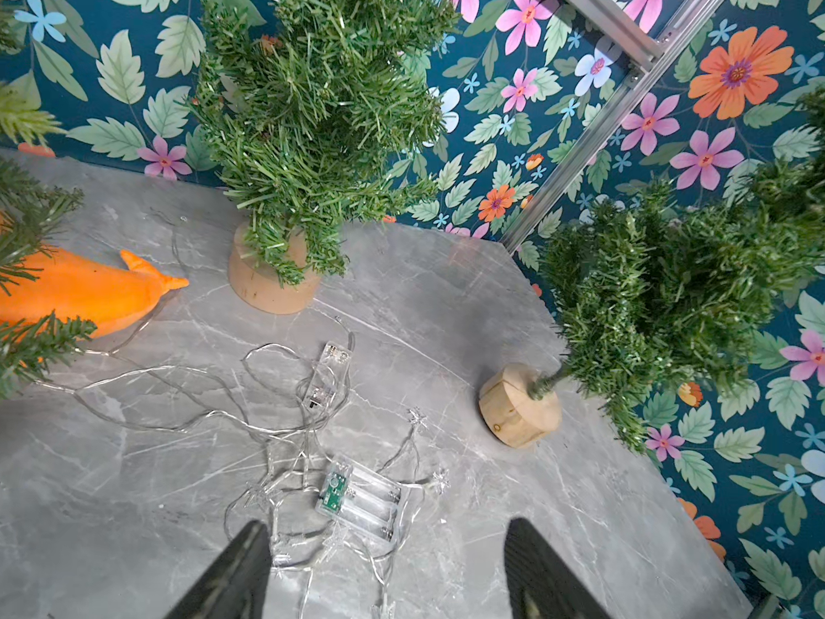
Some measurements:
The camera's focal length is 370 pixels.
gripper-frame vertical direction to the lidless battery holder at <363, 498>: Down.
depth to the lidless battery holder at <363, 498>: 35.6 cm.
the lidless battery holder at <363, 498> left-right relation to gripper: Left.
